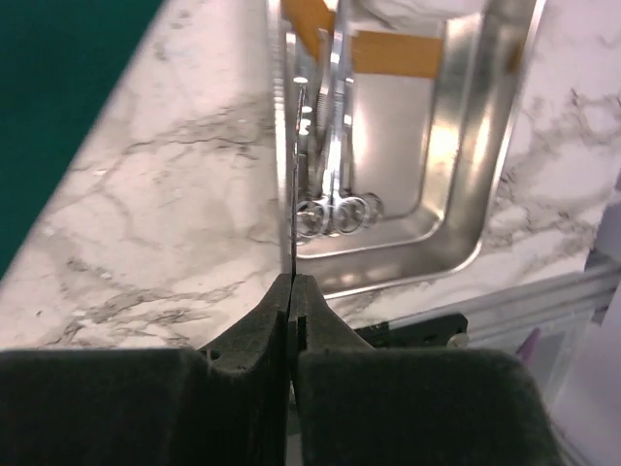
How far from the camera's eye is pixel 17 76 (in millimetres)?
195

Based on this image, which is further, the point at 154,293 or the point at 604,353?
the point at 604,353

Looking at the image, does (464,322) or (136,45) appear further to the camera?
(464,322)

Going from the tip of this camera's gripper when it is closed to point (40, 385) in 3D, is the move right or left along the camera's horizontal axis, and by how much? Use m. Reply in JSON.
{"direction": "left", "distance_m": 0.016}

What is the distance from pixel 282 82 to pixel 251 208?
0.326ft

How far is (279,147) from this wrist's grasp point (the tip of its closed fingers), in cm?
9.4

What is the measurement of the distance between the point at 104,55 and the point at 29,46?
34 millimetres

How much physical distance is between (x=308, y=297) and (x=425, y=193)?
0.223 metres

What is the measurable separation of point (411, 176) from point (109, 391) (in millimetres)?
289

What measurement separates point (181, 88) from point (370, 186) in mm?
147

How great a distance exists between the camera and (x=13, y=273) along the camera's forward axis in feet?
0.802

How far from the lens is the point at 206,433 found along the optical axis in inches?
1.33

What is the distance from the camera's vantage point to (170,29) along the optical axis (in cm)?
20.7

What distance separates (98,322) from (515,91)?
1.085ft

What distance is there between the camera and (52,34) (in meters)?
0.191

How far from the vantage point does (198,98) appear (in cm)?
22.8

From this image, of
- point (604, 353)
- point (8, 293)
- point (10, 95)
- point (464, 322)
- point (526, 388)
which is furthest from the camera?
point (604, 353)

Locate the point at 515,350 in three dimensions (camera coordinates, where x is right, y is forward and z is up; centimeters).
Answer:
(24.8, 46.2, -14.2)

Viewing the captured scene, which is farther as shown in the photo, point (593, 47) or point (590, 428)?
point (590, 428)

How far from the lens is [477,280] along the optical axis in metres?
0.383

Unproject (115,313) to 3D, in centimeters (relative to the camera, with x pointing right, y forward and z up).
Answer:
(-14.5, 28.1, -5.8)

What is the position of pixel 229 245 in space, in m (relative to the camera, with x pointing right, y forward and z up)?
(-0.061, 0.282, -0.008)

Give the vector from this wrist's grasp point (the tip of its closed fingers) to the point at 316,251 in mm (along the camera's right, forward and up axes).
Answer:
(10, 158, 4)

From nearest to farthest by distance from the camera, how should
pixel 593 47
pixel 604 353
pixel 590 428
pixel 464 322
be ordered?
pixel 593 47 → pixel 464 322 → pixel 604 353 → pixel 590 428

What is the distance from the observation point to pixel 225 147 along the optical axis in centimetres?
24.7

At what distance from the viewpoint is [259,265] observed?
0.298 meters

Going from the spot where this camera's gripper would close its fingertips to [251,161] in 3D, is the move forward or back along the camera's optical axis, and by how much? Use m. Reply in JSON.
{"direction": "forward", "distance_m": 0.108}
